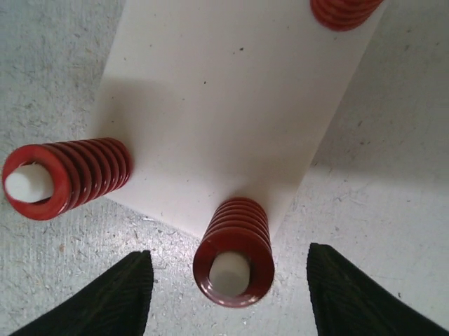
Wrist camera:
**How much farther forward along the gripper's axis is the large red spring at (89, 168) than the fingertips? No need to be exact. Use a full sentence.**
Projected onto the approach axis, the distance from the fingertips to the large red spring at (89, 168) comes to 28 mm.

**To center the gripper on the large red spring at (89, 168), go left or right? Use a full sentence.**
To grasp the large red spring at (89, 168), the jaws have to slide left.

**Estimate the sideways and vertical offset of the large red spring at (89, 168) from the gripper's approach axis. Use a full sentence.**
The sideways and vertical offset from the gripper's axis to the large red spring at (89, 168) is 56 mm to the left and 22 mm up.

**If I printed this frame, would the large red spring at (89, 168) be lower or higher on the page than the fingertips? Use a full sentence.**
In the frame, the large red spring at (89, 168) appears higher than the fingertips.

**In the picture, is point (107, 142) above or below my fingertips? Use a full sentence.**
Point (107, 142) appears above the fingertips in the picture.

